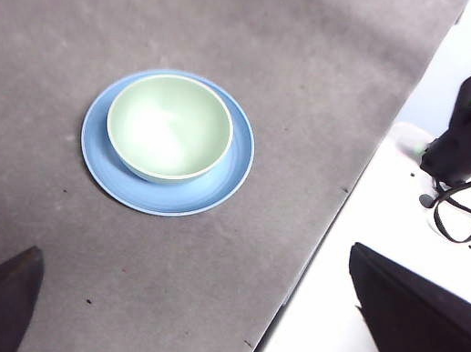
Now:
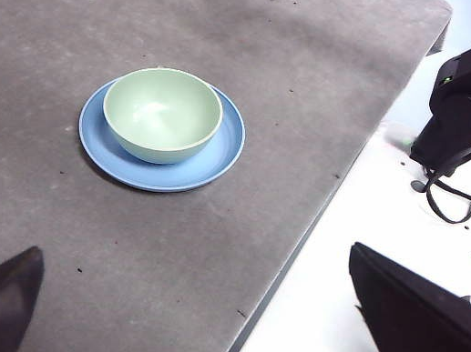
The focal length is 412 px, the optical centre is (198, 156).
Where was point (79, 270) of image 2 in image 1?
[88, 302]
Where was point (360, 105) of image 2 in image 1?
[373, 105]
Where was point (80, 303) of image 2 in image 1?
[91, 337]
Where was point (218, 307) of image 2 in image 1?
[225, 338]
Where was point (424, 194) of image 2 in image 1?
[432, 210]
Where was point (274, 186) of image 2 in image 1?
[282, 202]
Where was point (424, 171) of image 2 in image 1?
[434, 184]
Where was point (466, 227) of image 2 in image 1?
[470, 247]
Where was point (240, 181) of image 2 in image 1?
[248, 197]
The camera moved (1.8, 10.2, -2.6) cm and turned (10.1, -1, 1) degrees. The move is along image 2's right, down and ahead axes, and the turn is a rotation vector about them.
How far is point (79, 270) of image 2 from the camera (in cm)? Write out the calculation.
Match in image 1: (88, 302)
Lens distortion: small
Without the rotation = (88, 302) rotated by (-10.1, 1, -1) degrees = (90, 391)
Parallax in y = 391 - 270 = 121 px
Pixels from centre = 391 - 156 = 235 px
Depth = (focal length · move down - pixels from centre · move ahead) / parallax = (412 · 10.2 - 235 · (-2.6)) / 121 = (4202.4 - (-611)) / 121 = 4813.4 / 121 = 39.8 cm
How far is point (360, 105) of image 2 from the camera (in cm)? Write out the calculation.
Match in image 1: (373, 105)
Lens distortion: small
Without the rotation = (373, 105) rotated by (-10.1, 1, -1) degrees = (380, 175)
Parallax in y = 175 - 105 = 70 px
Pixels from centre = 175 - 156 = 19 px
Depth = (focal length · move down - pixels from centre · move ahead) / parallax = (412 · 10.2 - 19 · (-2.6)) / 70 = (4202.4 - (-49.4)) / 70 = 4251.8 / 70 = 60.7 cm
